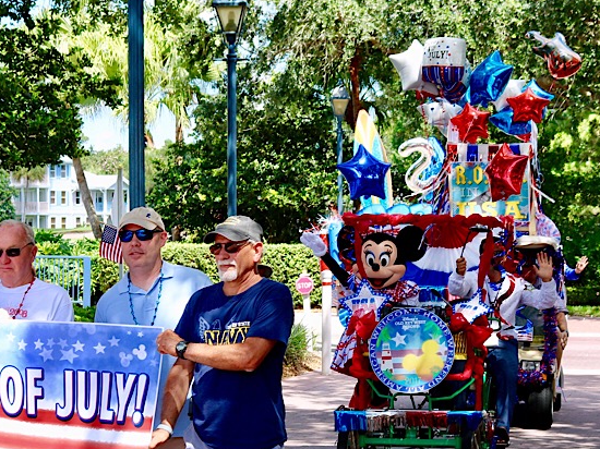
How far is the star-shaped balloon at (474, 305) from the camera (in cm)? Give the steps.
Edge pixels: (453, 311), (481, 295)
Actual size: about 24.9 cm
Size in the image = sqrt((481 - 453)^2 + (311 - 295)^2) = 32 px
Focal length: about 1240 px
Distance from the camera = focal length * actual size / size in the image = 1240 * 24.9 / 32 = 964.9 cm
